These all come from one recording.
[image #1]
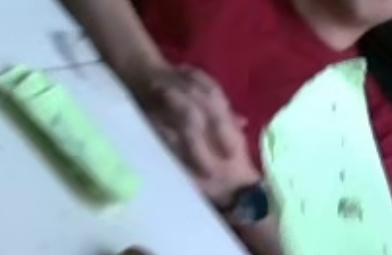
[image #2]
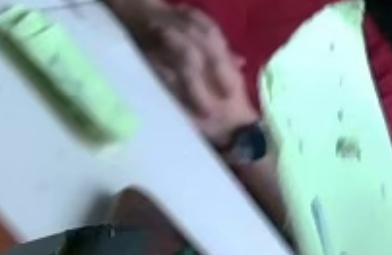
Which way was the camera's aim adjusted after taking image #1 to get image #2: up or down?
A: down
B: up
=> A
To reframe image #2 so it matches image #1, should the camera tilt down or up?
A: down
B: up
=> B
